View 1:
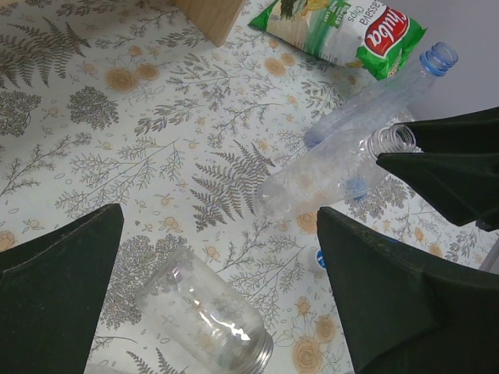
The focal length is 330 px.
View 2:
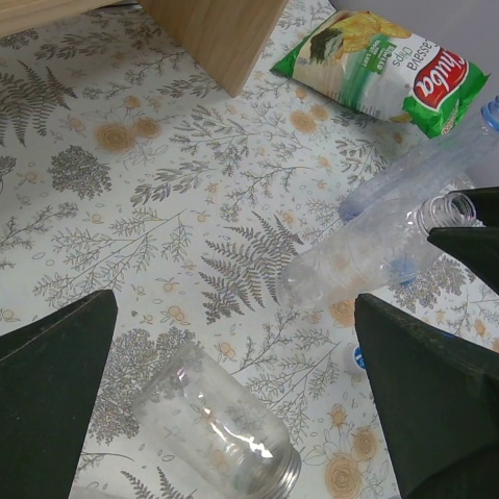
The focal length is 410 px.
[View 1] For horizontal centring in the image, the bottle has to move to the left.
